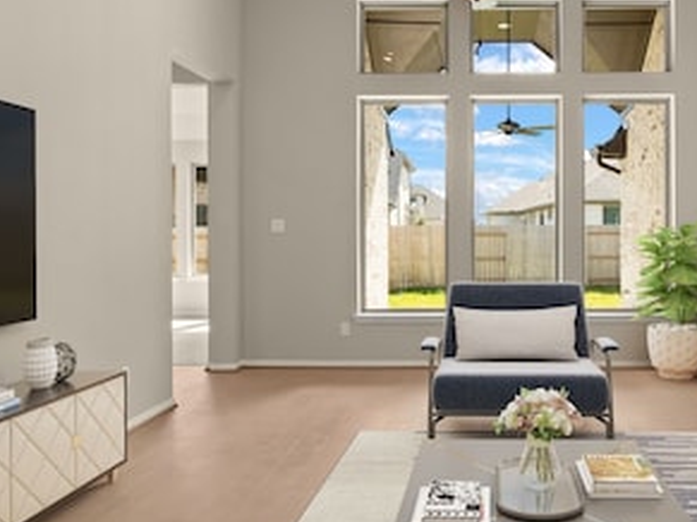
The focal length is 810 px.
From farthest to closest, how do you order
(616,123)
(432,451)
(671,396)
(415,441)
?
(616,123) → (671,396) → (415,441) → (432,451)

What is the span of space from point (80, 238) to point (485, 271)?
3.84m

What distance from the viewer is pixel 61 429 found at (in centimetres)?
377

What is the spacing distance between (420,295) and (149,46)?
3.31m

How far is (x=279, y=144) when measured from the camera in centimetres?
749

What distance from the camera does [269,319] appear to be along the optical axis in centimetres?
759

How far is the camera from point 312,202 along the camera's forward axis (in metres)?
7.47

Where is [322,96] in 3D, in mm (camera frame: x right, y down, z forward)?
(-218, -1492, 7421)

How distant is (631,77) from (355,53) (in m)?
2.51

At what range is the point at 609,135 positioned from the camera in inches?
285

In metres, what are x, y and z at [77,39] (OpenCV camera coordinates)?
(-1.44, -1.21, 4.64)

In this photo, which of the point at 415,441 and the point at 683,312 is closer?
the point at 415,441

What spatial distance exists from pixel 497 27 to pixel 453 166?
4.44 feet

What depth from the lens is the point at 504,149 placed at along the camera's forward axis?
24.2ft

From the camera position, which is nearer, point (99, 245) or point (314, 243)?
point (99, 245)

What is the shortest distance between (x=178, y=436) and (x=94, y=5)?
2565 mm

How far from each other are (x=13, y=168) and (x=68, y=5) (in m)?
1.08

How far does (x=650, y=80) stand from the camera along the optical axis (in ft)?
22.9

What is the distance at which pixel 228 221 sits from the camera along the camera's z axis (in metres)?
7.38

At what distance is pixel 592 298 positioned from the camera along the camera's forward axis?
729cm

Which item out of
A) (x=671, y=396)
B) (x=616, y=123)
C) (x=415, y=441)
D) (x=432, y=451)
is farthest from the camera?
(x=616, y=123)

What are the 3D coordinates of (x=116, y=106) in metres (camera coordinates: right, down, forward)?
(-1.36, -0.94, 5.11)
